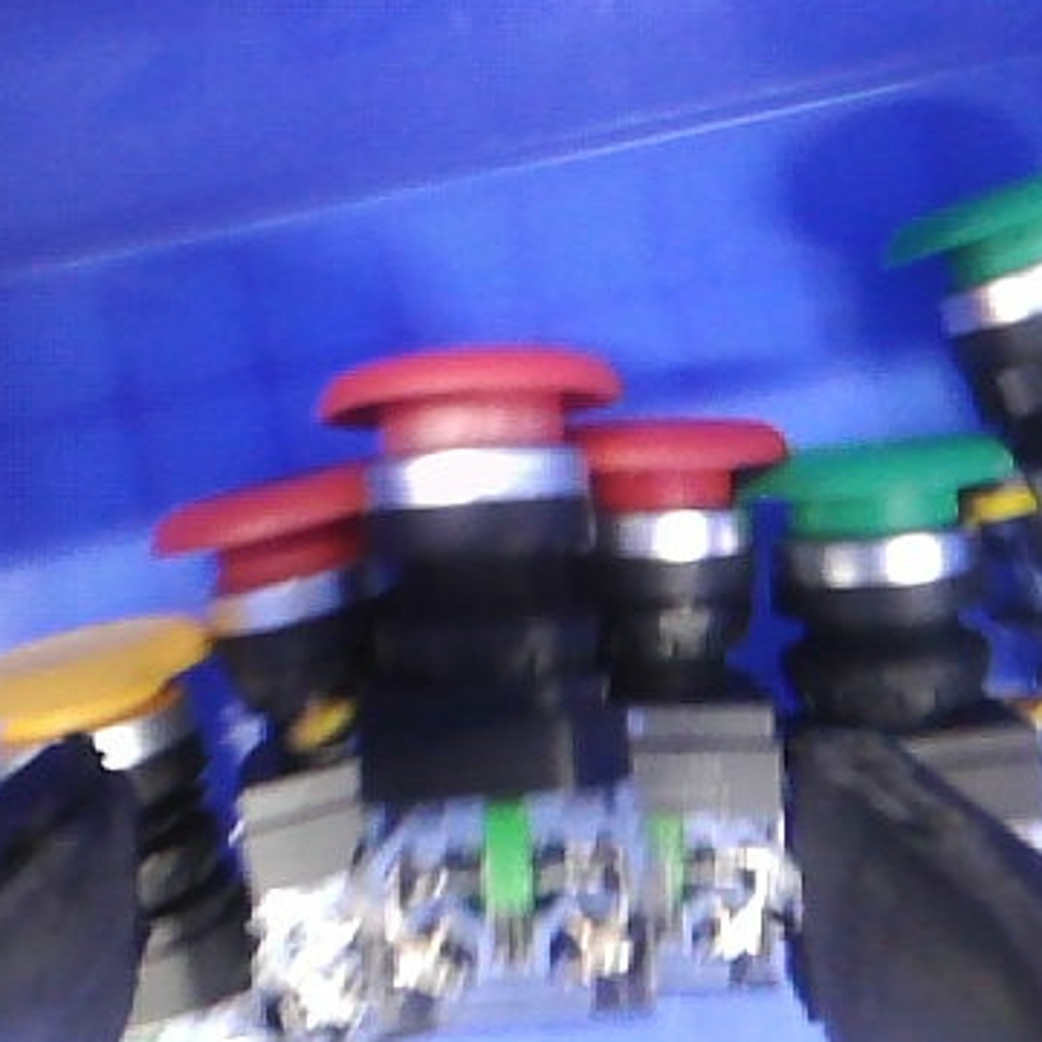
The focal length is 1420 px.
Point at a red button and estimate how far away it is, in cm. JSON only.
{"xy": [452, 397], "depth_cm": 16.8}
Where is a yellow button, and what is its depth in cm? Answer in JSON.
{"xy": [73, 684], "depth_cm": 18.3}
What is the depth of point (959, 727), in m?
0.193
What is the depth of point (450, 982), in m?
0.162
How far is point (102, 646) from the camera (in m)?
0.188
